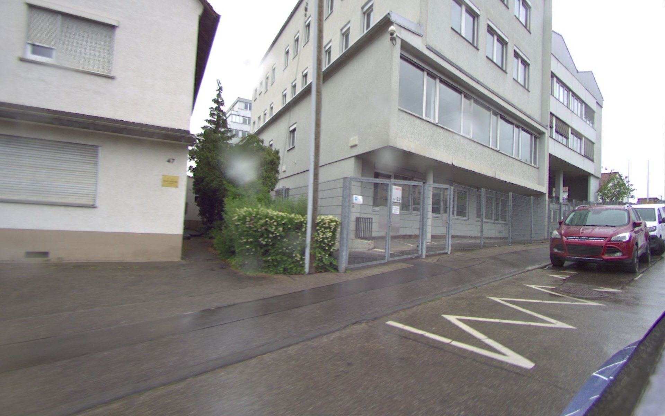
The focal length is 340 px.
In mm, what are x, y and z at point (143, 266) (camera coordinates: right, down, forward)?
(-4447, 1440, 8265)

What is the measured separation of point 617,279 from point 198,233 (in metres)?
15.9

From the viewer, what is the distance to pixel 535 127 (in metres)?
20.4

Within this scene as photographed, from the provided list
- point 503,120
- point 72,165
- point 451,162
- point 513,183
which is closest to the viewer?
point 72,165

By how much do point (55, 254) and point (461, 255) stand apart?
1073 cm

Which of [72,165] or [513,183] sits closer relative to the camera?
[72,165]

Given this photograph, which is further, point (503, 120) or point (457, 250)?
point (503, 120)

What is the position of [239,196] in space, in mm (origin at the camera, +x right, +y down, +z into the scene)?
(-2473, -215, 9626)

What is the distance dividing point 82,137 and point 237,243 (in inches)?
179

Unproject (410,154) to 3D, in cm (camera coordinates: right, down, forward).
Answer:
(292, -169, 1222)

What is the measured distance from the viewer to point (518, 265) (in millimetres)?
9058

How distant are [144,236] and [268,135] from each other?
52.7 feet

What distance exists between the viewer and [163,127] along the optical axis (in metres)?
9.27

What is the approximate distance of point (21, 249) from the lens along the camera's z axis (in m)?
7.92

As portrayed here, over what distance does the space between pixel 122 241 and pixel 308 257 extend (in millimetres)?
4961

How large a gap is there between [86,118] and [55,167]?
136cm

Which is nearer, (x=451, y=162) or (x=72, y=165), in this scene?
(x=72, y=165)

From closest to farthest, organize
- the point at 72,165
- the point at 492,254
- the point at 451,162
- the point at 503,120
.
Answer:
the point at 72,165 → the point at 492,254 → the point at 451,162 → the point at 503,120

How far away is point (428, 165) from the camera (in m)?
13.9

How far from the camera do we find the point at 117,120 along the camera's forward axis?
8.81 meters

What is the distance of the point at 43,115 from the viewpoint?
7915 mm

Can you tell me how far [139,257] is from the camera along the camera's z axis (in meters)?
8.94

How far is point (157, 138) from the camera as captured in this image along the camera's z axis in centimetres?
905
